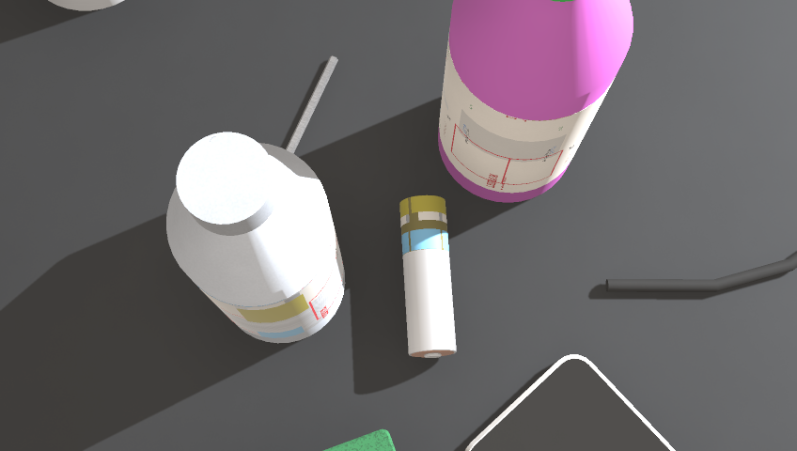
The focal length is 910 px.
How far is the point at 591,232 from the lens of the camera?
42.5cm

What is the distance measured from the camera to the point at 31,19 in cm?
45.5

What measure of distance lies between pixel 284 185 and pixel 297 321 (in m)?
0.089

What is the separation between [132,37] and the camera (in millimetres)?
453

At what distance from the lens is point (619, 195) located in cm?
43.0

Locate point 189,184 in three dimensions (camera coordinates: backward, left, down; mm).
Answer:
(-279, 64, -13)

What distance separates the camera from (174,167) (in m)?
0.434

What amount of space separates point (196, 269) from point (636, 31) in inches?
10.28

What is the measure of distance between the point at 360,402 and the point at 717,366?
0.526ft

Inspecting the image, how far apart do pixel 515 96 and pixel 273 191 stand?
0.309 feet

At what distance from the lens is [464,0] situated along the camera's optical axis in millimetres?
321

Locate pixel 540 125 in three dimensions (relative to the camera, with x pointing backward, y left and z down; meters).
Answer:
(-0.337, -0.053, -0.037)

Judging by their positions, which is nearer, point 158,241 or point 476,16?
point 476,16

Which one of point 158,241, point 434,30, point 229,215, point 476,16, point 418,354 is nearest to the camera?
point 229,215

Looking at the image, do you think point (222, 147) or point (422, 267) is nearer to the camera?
point (222, 147)

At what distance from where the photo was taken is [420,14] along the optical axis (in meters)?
0.456

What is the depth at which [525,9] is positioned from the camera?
296 millimetres
